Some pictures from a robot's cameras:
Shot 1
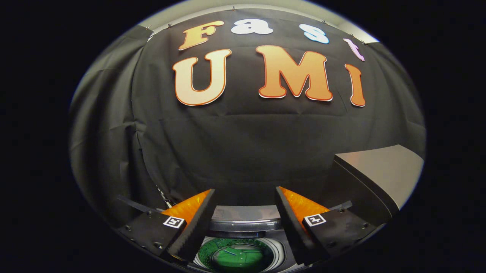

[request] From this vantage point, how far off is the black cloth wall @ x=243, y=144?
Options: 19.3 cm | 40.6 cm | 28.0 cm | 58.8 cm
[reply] 58.8 cm
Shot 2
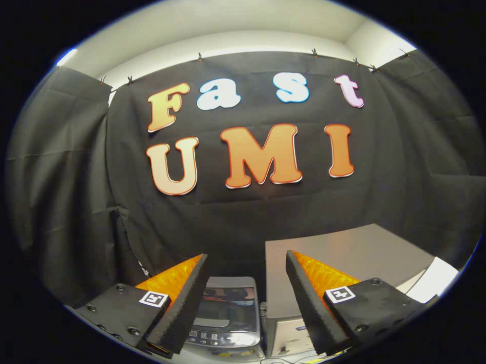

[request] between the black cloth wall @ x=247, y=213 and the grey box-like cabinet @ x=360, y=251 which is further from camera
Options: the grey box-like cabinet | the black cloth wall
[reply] the black cloth wall
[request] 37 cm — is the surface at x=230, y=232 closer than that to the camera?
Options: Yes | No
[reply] No
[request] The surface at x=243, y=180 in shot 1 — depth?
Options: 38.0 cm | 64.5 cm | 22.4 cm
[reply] 64.5 cm
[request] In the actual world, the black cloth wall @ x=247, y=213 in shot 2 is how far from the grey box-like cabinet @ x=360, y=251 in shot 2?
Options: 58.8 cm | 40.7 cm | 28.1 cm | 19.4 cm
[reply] 58.8 cm
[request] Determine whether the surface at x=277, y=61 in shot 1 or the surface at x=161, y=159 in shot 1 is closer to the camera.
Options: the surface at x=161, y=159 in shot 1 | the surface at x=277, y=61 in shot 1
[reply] the surface at x=277, y=61 in shot 1
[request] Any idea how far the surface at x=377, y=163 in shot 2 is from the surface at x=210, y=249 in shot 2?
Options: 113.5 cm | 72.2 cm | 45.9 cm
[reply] 113.5 cm
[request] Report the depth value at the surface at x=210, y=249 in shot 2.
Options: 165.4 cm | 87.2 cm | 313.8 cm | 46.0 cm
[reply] 87.2 cm
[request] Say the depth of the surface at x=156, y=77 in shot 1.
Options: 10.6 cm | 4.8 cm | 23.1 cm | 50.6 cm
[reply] 50.6 cm
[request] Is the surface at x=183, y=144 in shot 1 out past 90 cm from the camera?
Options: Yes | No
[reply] No
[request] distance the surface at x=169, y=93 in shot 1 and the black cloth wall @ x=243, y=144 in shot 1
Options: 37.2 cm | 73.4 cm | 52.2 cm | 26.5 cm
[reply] 52.2 cm
